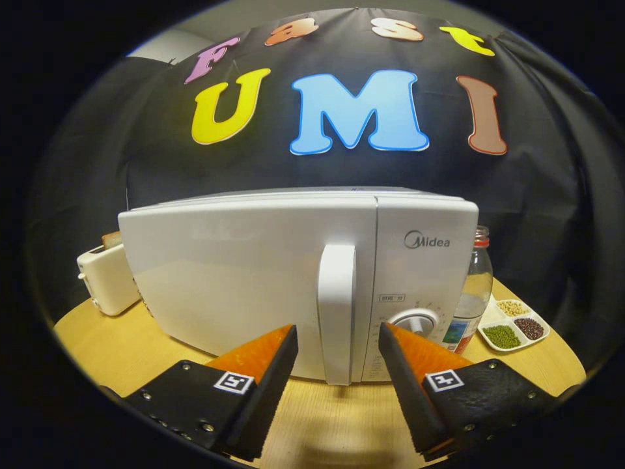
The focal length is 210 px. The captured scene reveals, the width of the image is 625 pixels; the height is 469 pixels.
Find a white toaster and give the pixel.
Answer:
[107, 277]

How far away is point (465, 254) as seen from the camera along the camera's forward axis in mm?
106

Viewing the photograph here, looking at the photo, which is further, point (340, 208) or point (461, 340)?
point (461, 340)

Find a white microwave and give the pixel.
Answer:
[243, 273]

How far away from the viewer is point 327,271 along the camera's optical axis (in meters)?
0.112

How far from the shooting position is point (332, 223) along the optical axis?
0.120m

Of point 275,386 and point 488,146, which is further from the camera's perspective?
point 488,146

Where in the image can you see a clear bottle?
(474,287)

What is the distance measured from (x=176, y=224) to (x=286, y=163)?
17.02 inches

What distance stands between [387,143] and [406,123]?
0.082 metres

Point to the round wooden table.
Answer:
[113, 352]

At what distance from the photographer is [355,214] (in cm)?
11.6

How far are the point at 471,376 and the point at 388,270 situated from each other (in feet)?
0.283

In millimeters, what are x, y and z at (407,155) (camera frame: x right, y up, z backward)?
(215, 217, -434)

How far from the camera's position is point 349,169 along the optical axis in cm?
48.5

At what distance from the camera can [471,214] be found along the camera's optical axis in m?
0.099

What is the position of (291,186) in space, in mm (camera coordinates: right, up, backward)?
(-55, 141, -538)

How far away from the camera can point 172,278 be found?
173 millimetres

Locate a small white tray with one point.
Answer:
[514, 326]

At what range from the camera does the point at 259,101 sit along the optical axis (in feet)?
1.650

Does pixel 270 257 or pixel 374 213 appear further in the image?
pixel 270 257

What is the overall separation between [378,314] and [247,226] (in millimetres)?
111

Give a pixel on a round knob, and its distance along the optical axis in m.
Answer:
[413, 322], 0.124 m
